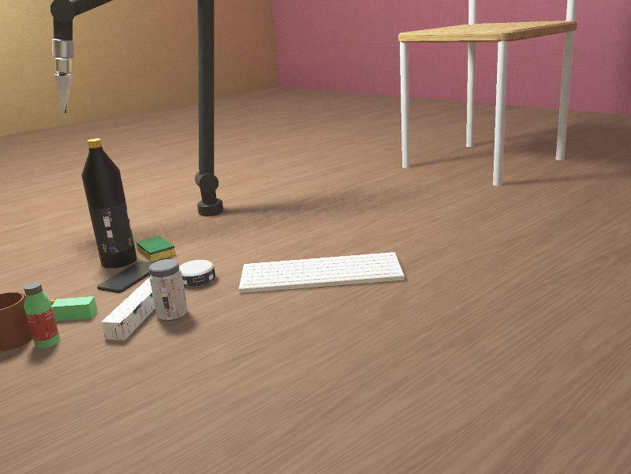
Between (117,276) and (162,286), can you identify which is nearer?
(162,286)

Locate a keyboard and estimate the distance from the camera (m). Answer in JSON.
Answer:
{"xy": [320, 272], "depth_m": 1.322}

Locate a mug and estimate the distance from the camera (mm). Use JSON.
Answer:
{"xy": [13, 321], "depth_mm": 1123}

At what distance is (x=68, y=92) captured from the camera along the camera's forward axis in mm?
1584

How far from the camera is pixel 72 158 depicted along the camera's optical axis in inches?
106.80

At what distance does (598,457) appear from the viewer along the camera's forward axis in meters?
0.766

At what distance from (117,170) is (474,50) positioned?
4.735 feet

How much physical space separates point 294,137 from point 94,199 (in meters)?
1.482

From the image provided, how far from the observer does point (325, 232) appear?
1593 mm

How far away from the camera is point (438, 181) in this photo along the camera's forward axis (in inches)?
77.05

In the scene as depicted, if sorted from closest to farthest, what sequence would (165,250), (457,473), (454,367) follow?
(457,473)
(454,367)
(165,250)

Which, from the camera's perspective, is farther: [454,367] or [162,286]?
[162,286]

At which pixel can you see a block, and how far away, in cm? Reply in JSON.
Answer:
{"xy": [74, 308], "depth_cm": 122.0}

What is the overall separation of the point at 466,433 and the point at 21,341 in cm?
84.0

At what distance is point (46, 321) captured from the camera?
111.9 centimetres

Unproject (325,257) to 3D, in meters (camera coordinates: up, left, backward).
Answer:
(-0.049, -0.023, -1.391)

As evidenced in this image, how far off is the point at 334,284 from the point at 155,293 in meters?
0.372

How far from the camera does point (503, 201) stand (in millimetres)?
1725

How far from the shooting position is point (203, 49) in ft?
5.416

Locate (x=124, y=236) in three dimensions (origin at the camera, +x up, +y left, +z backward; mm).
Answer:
(1, 469, -1459)

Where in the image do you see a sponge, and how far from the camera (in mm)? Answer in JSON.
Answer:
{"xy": [155, 248], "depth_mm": 1501}
